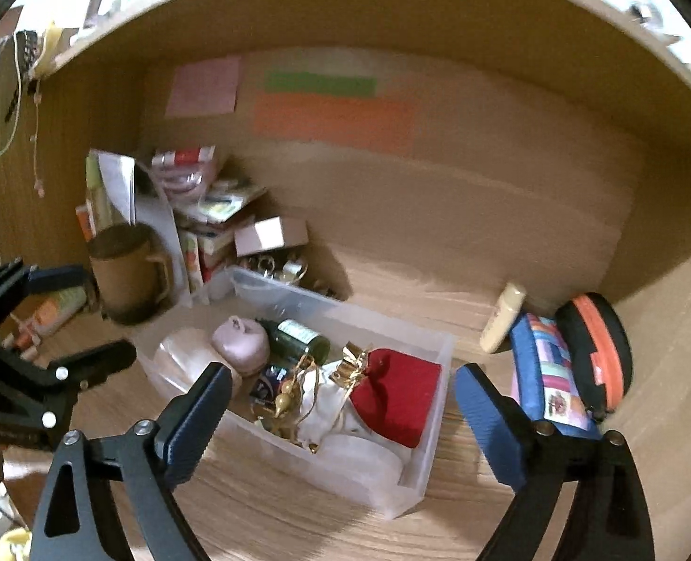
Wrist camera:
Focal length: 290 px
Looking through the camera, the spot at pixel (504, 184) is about 0.292 metres away.
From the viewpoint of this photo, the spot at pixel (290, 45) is 0.269 metres away.
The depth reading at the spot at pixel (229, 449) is 0.210 metres.
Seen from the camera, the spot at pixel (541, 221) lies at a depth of 0.295 metres.
